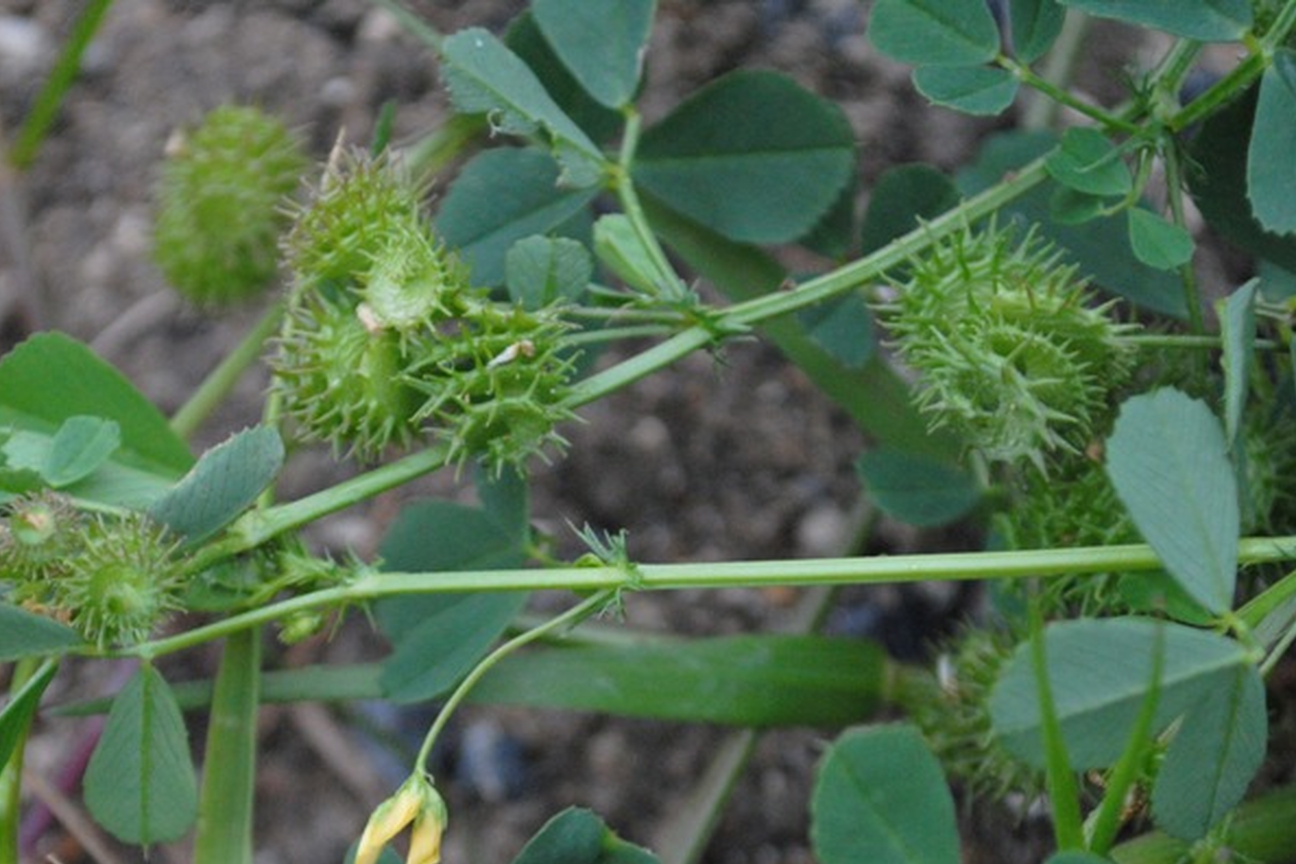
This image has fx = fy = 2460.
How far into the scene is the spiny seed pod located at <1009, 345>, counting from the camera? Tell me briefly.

Maybe 5 inches.

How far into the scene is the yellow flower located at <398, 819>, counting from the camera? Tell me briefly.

Maybe 4 inches.

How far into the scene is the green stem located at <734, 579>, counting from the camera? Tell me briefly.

Maybe 4 inches.

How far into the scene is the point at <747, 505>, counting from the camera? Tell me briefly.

Maybe 7 inches.

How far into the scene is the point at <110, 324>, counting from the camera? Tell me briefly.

Maybe 7 inches.

